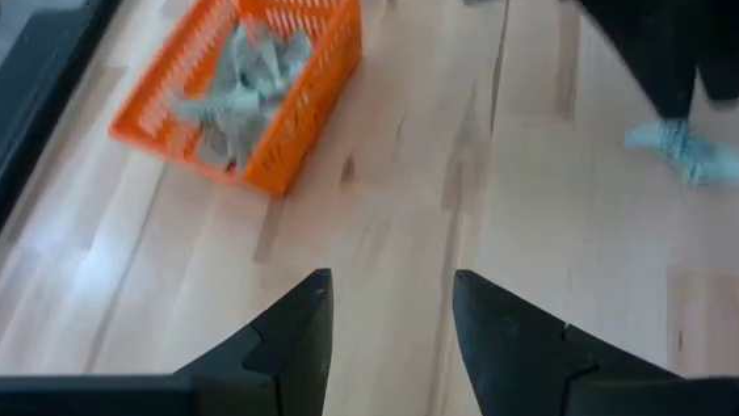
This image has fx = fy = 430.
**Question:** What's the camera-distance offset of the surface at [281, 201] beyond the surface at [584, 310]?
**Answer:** by 66 mm

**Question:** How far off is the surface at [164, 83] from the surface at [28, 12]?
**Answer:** ~2531 mm

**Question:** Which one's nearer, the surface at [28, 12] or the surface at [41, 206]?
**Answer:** It's the surface at [41, 206].

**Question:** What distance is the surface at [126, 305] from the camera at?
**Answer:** Maybe 268 mm.

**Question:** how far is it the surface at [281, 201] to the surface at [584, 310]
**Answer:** approx 180 mm

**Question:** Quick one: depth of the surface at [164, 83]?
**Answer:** About 275 mm.

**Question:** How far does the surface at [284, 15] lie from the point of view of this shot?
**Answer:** Depth: 307 mm.

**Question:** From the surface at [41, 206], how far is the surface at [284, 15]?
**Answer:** I get 241 mm.

